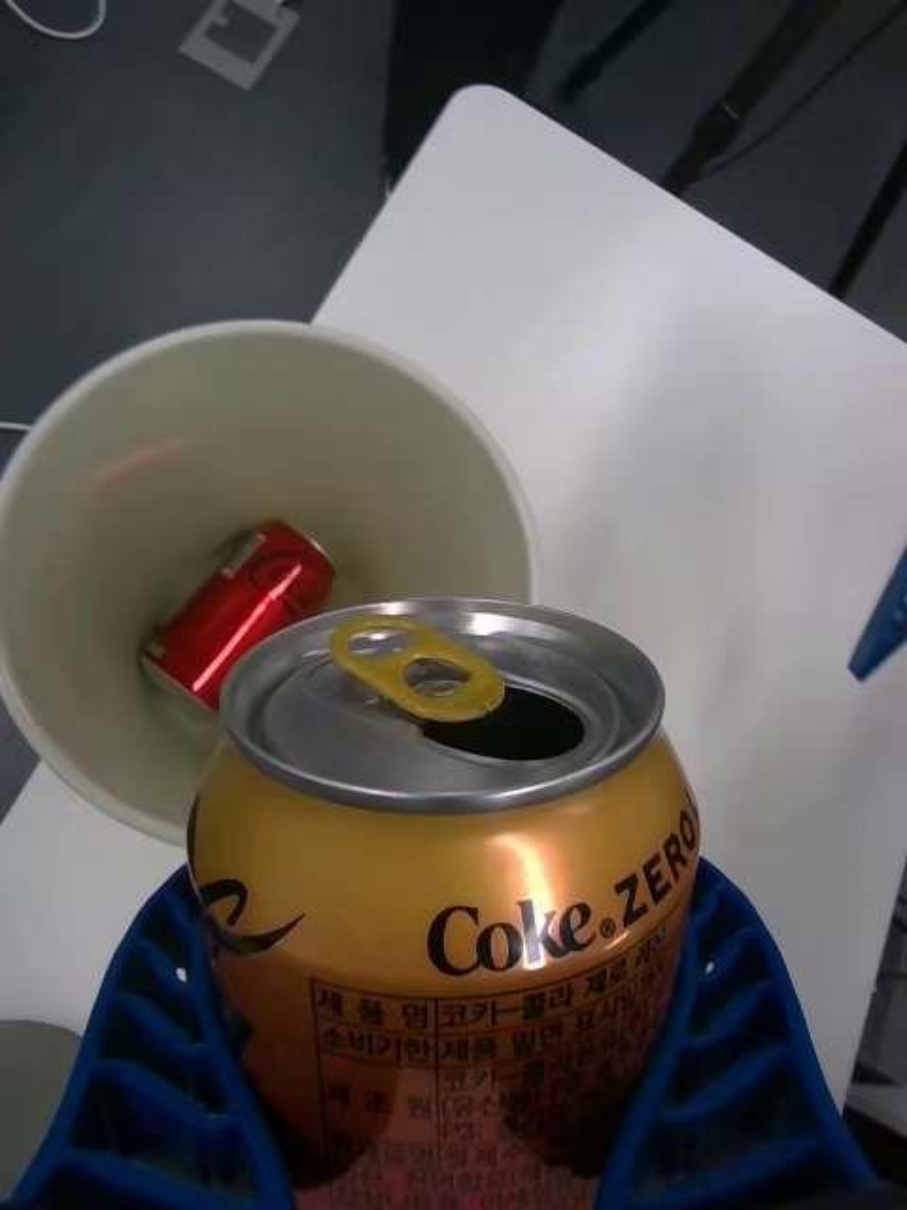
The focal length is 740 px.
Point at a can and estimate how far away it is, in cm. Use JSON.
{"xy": [273, 577], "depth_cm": 42.6}
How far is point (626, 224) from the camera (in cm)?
66.4
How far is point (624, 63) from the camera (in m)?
1.692
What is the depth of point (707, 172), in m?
1.708
